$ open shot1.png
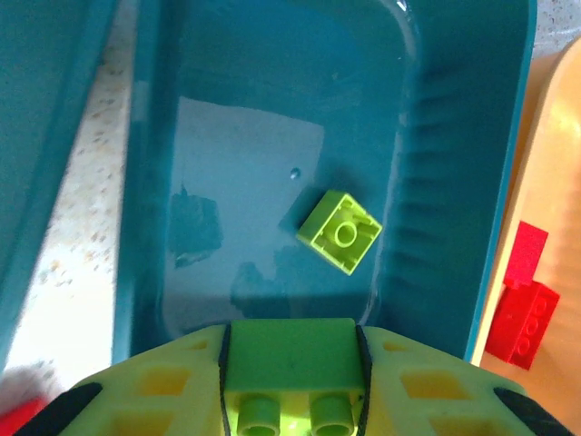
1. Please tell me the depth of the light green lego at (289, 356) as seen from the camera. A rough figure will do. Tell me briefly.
Somewhere near 3 inches.
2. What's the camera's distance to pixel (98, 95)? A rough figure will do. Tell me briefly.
Pixel (98, 95) sits about 6 inches away.
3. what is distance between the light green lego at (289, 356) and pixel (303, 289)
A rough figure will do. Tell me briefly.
Looks like 5 inches.
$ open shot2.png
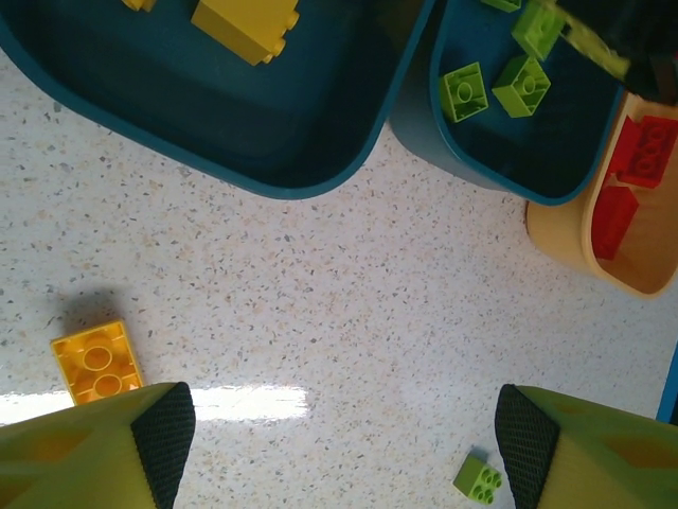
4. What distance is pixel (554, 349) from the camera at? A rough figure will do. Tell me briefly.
About 16 inches.
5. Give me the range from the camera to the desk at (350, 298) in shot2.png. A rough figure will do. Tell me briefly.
Around 11 inches.
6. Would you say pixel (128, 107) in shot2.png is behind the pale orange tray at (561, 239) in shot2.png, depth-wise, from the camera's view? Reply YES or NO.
NO
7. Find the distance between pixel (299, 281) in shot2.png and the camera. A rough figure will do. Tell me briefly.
It's about 11 inches away.
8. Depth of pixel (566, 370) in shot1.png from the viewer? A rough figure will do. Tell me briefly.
Its depth is about 10 inches.
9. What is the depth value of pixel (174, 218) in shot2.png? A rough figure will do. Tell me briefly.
It's about 9 inches away.
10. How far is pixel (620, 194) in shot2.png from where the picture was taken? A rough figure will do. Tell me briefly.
Roughly 15 inches.
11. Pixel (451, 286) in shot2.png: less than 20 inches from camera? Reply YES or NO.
YES
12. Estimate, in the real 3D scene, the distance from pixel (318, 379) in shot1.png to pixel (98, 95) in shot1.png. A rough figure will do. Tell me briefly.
About 6 inches, straight-line.
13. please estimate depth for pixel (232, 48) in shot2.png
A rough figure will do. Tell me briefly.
Looks like 9 inches.
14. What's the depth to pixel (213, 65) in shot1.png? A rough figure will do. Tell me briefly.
Looks like 7 inches.
